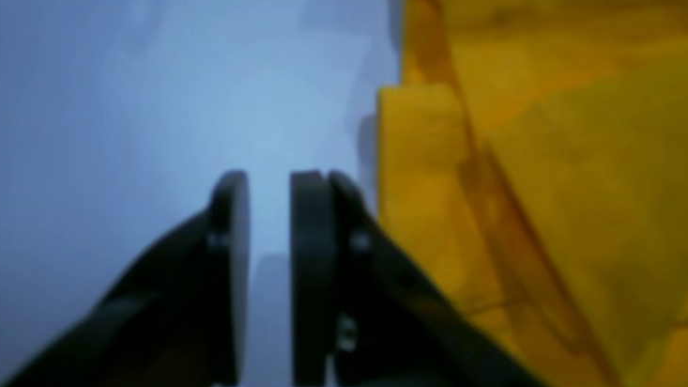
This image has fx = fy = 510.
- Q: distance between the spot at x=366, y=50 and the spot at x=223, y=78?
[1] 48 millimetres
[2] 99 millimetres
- [1] 48 millimetres
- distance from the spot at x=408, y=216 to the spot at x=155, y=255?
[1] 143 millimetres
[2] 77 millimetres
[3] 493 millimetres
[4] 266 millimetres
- [2] 77 millimetres
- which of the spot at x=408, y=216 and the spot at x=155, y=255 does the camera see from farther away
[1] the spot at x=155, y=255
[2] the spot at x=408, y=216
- [2] the spot at x=408, y=216
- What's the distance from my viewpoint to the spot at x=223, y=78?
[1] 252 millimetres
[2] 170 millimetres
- [2] 170 millimetres
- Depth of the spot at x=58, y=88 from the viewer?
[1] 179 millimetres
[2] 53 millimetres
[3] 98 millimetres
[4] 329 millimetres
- [1] 179 millimetres
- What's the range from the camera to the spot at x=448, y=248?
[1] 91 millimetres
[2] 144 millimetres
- [2] 144 millimetres
